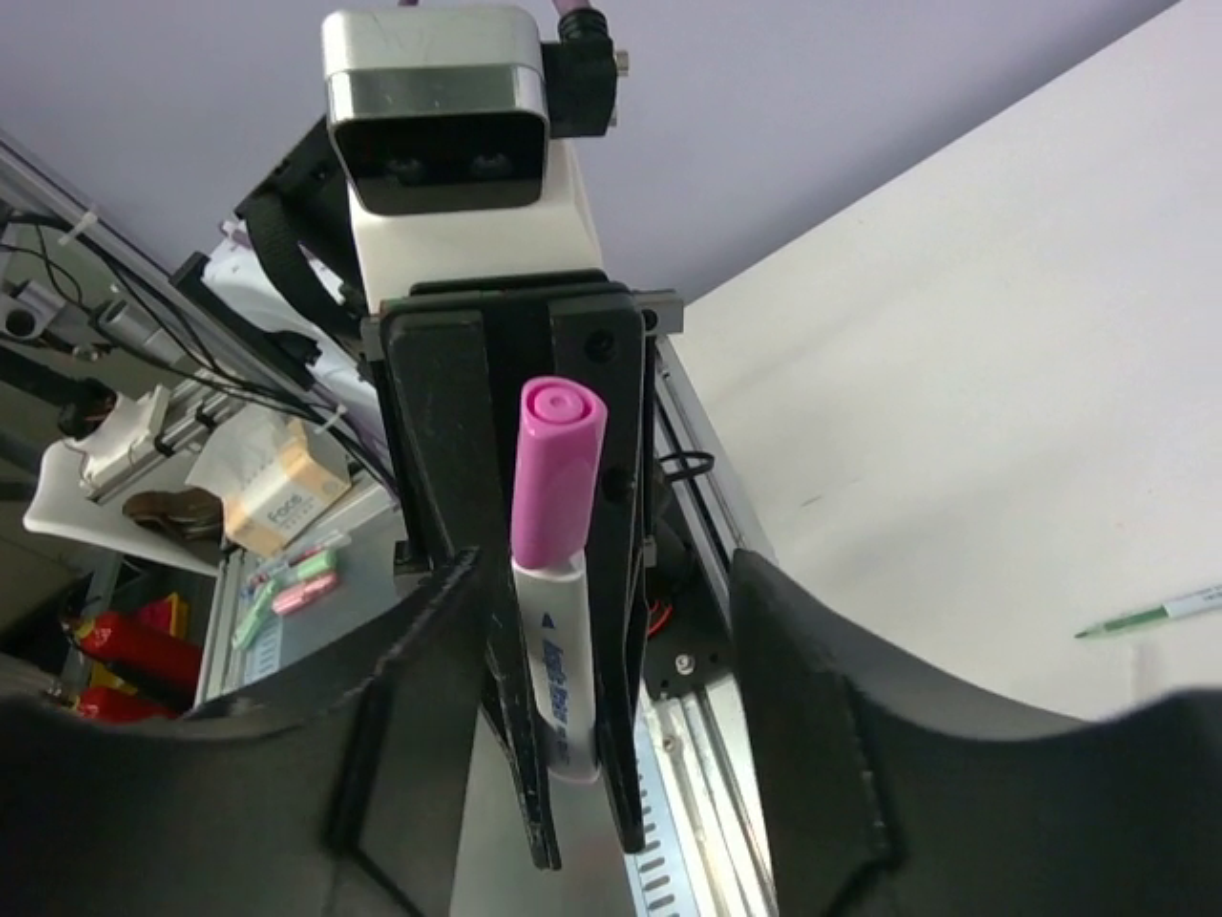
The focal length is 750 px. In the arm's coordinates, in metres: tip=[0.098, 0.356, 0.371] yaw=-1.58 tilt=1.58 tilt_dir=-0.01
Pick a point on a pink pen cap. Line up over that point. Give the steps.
Pink pen cap: pixel (562, 425)
Going straight down, the gripper lands at: (951, 893)
Offset right in the picture ≈ 0.021 m (as if seen from straight overhead; perspective puts the point's pixel left of the landing spot)
Offset up in the picture ≈ -0.012 m (as if seen from straight overhead; perspective puts the point's pixel above the landing spot)
Picture right, in the arm's axes = (cos(yaw), sin(yaw)) = (cos(-1.58), sin(-1.58)) = (-0.009, -1.000)
Picture up, in the arm's axes = (-sin(yaw), cos(yaw)) = (1.000, -0.009)
Move = offset right · picture right + offset up · picture up = 0.021 · (-0.009, -1.000) + (-0.012) · (1.000, -0.009) = (-0.012, -0.021) m
New position = tip + move = (0.098, 0.356) + (-0.012, -0.021) = (0.086, 0.335) m
Distance to move = √((-0.012)² + (-0.021)²) = 0.024 m
Lined up before the move (within 0.02 m)? 0.024 ≥ 0.02, so no
